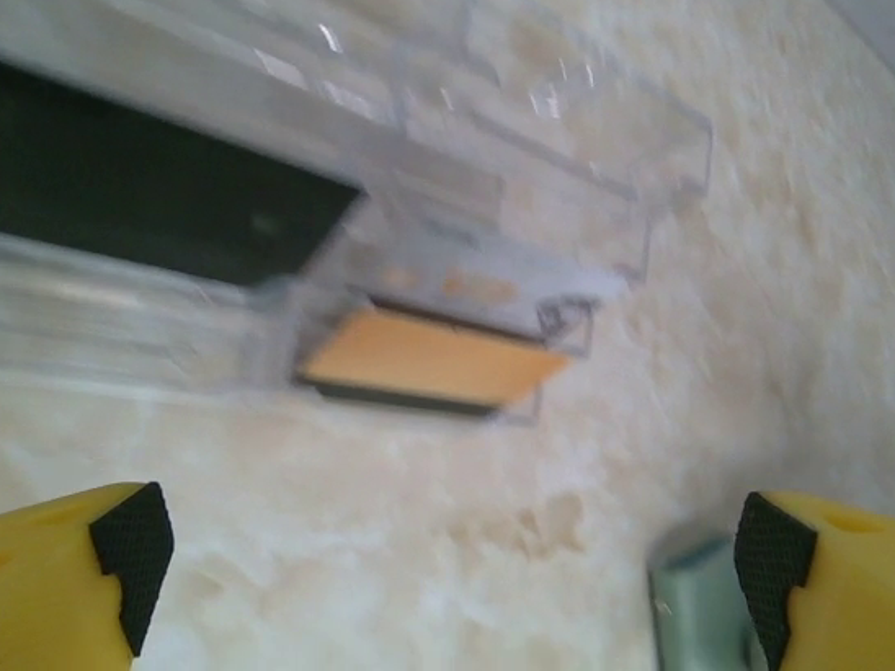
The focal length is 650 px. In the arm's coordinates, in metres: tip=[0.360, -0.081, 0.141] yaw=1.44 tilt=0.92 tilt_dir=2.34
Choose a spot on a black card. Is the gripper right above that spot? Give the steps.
Black card: at (116, 190)
Going straight down, the gripper lands at: (187, 472)
Gap right in the picture ≈ -0.036 m
Gap up in the picture ≈ 0.063 m
Picture right, in the arm's axes = (cos(yaw), sin(yaw)) = (cos(1.44), sin(1.44)) = (0.130, 0.991)
Picture up, in the arm's axes = (-sin(yaw), cos(yaw)) = (-0.991, 0.130)
Move = gap right * picture right + gap up * picture up = -0.036 * (0.130, 0.991) + 0.063 * (-0.991, 0.130) = (-0.067, -0.027) m
New position = tip + move = (0.360, -0.081) + (-0.067, -0.027) = (0.293, -0.108) m
Distance to move = sqrt((-0.067)^2 + (-0.027)^2) = 0.072 m
Lined up (within 0.02 m)? 0.072 >= 0.02, so no
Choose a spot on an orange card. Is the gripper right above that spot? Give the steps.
Orange card: at (427, 359)
Going straight down, the gripper lands at: (187, 472)
Gap right in the picture ≈ 0.062 m
Gap up in the picture ≈ 0.034 m
Picture right, in the arm's axes = (cos(yaw), sin(yaw)) = (cos(1.44), sin(1.44)) = (0.130, 0.991)
Picture up, in the arm's axes = (-sin(yaw), cos(yaw)) = (-0.991, 0.130)
Move = gap right * picture right + gap up * picture up = 0.062 * (0.130, 0.991) + 0.034 * (-0.991, 0.130) = (-0.026, 0.066) m
New position = tip + move = (0.360, -0.081) + (-0.026, 0.066) = (0.334, -0.015) m
Distance to move = sqrt((-0.026)^2 + 0.066^2) = 0.071 m
Lined up (within 0.02 m)? 0.071 >= 0.02, so no
